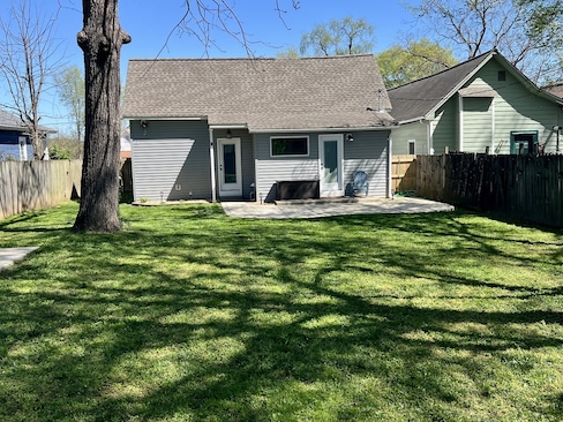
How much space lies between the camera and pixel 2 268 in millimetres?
6016

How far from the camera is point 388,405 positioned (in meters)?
2.86

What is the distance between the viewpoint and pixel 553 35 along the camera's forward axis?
1134 centimetres

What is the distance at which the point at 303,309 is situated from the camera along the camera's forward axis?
15.0 ft

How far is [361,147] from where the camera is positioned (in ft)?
51.1

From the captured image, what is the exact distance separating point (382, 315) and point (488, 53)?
55.2ft

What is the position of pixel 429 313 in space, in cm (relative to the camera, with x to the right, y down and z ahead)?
(142, 98, 447)

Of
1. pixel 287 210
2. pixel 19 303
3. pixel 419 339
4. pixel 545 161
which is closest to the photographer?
pixel 419 339

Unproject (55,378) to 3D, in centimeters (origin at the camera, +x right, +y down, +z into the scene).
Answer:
(-155, 115, 314)

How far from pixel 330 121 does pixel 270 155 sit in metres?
2.32

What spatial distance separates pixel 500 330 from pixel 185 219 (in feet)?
28.2

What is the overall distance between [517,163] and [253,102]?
31.6 feet

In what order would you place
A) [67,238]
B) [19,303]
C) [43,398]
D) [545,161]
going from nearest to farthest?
1. [43,398]
2. [19,303]
3. [67,238]
4. [545,161]

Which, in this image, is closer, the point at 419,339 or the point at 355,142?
the point at 419,339

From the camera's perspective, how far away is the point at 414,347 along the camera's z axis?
3.68 metres

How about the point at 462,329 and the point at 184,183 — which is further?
the point at 184,183

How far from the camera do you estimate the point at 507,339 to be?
3.84 meters

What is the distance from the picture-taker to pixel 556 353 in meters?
3.58

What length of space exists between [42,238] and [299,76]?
42.0 ft

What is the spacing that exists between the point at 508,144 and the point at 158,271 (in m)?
17.4

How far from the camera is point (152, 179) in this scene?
53.2 ft

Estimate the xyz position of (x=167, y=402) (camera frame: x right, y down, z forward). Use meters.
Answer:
(-0.71, 1.20, 2.87)
